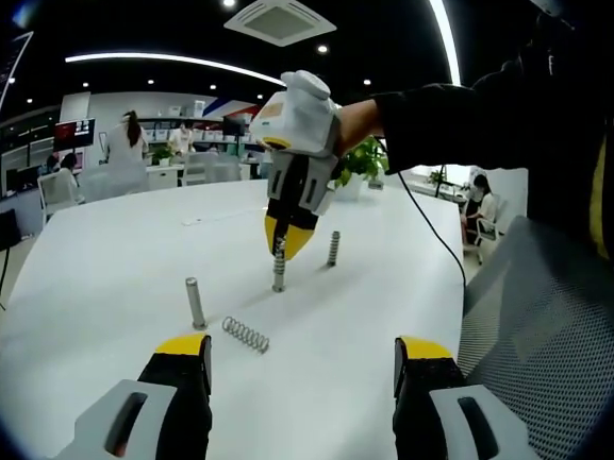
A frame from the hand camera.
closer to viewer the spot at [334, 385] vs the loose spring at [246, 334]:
The spot at [334, 385]
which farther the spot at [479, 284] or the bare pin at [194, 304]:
The spot at [479, 284]
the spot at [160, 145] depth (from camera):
406.5 centimetres
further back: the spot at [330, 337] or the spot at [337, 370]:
The spot at [330, 337]
